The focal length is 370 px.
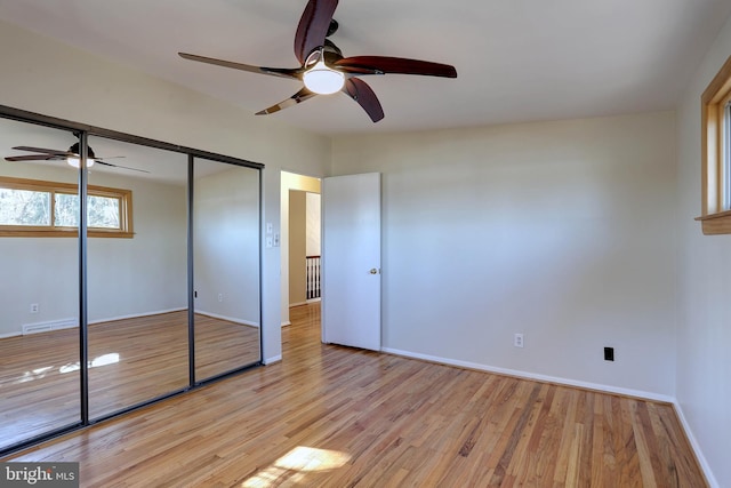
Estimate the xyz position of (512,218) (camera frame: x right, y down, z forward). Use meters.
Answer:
(1.41, -0.24, 3.53)

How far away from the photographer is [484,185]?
3666mm

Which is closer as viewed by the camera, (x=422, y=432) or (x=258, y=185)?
(x=422, y=432)

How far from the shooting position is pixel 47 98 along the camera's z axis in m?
2.28

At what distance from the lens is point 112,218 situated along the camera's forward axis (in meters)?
2.76

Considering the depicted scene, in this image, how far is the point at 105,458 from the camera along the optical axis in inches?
84.7

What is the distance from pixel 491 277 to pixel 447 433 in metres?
1.64

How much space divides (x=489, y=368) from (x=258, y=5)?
351cm

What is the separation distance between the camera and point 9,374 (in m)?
2.33

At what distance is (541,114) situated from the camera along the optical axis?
3221 mm

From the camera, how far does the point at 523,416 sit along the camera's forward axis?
2727 mm

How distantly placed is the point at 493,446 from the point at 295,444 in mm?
1269

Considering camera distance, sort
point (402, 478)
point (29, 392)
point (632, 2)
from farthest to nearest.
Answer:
1. point (29, 392)
2. point (402, 478)
3. point (632, 2)

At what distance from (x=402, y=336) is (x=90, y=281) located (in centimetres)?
293

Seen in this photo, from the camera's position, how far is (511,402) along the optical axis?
2.96 metres

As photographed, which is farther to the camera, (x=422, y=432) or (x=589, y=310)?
(x=589, y=310)

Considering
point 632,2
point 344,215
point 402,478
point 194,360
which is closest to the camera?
point 632,2

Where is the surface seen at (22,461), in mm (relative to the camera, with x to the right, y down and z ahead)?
(-1971, 1246, 2107)

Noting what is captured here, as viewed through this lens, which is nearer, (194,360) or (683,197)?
(683,197)

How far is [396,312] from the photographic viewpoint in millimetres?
4184

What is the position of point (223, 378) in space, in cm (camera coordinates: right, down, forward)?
(-131, 124, 338)

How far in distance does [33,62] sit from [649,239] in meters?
4.54

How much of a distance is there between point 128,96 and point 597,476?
3.88 m
